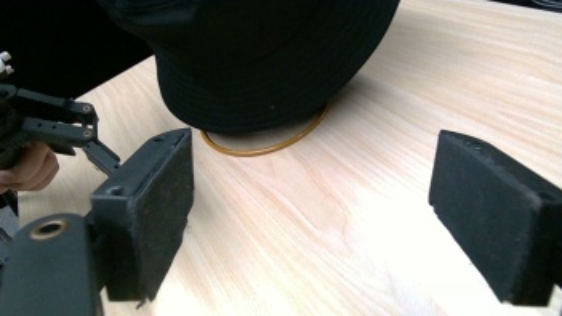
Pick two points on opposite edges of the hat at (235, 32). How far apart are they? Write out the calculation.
Physical span ≈ 20.7 cm
Endpoints: (128, 32), (385, 32)
Span in the image = 385 - 128 = 257 px
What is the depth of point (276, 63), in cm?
29.2
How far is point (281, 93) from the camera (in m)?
0.306
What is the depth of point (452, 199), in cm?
9.1
